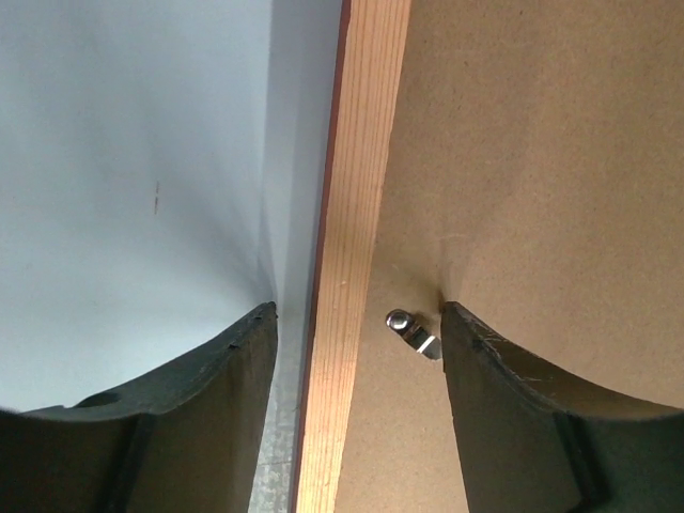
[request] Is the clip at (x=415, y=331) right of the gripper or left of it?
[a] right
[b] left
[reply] a
